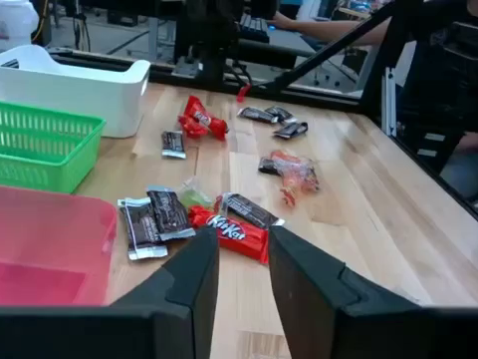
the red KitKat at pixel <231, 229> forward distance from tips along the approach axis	16.8cm.
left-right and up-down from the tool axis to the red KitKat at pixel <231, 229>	Right 0.4cm; down 8.7cm.
